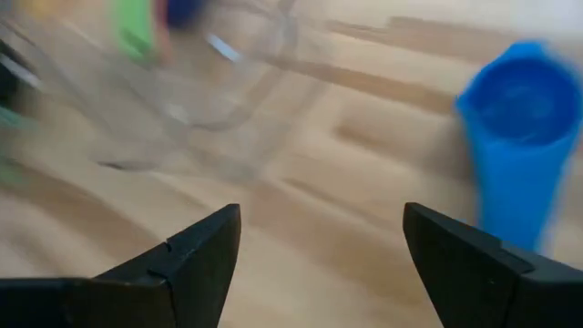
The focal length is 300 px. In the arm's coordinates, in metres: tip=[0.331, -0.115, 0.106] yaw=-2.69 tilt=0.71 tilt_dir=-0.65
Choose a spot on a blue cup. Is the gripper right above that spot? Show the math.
Blue cup: at (519, 103)
Going straight down, the gripper lands at: (370, 230)
Error right in the picture ≈ 0.097 m
Error up in the picture ≈ 0.074 m
Picture right, in the arm's axes = (cos(yaw), sin(yaw)) = (cos(-2.69), sin(-2.69)) = (-0.900, -0.436)
Picture up, in the arm's axes = (-sin(yaw), cos(yaw)) = (0.436, -0.900)
Move = error right * picture right + error up * picture up = 0.097 * (-0.900, -0.436) + 0.074 * (0.436, -0.900) = (-0.055, -0.109) m
Target = tip + move = (0.331, -0.115) + (-0.055, -0.109) = (0.276, -0.224) m
Distance to move = sqrt((-0.055)^2 + (-0.109)^2) = 0.122 m
Lined up (within 0.02 m)? 0.122 >= 0.02, so no
